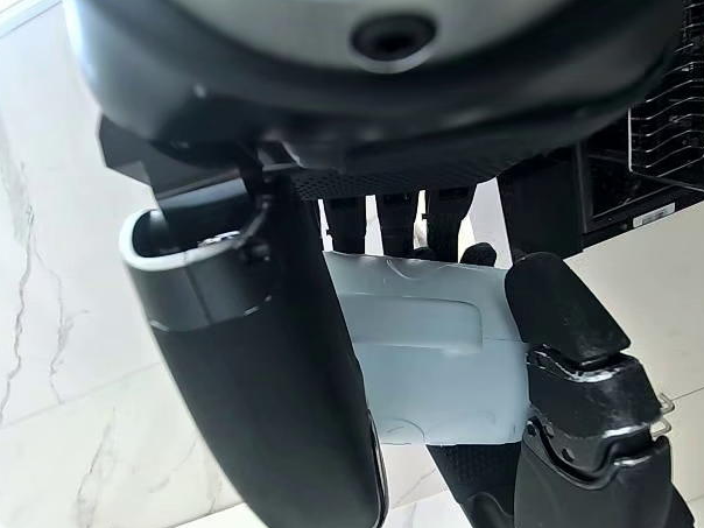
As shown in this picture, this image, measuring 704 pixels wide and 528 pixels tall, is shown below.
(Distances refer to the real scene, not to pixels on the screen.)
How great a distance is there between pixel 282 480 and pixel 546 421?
8.3 centimetres

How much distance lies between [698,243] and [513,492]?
55.5cm

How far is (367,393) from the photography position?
0.345ft

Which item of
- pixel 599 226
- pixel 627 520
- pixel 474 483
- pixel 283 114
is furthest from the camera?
pixel 599 226

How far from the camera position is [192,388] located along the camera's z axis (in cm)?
6.3

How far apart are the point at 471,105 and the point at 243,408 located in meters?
0.063

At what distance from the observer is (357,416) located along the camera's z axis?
0.075 m

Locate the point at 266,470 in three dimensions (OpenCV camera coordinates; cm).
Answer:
(-1.8, 4.3, 7.0)

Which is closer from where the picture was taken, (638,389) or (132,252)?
(132,252)

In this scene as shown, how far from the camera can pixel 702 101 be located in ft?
1.339

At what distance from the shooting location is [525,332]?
4.52 inches

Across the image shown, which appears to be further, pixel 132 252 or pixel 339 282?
pixel 339 282

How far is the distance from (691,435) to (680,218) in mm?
490

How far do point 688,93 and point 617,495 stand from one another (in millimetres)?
509

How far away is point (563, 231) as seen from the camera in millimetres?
453

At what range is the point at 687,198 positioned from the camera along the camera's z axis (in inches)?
17.84

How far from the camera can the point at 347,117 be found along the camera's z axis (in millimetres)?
48

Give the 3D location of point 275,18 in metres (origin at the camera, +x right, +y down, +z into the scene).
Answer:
(-0.009, -0.028, 0.041)

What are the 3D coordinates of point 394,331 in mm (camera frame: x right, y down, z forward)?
(13, 21, 107)

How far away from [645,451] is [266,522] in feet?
0.322

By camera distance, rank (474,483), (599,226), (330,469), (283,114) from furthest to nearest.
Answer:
(599,226) → (474,483) → (330,469) → (283,114)

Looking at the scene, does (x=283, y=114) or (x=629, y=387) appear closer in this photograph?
(x=283, y=114)

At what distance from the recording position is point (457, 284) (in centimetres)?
12.3
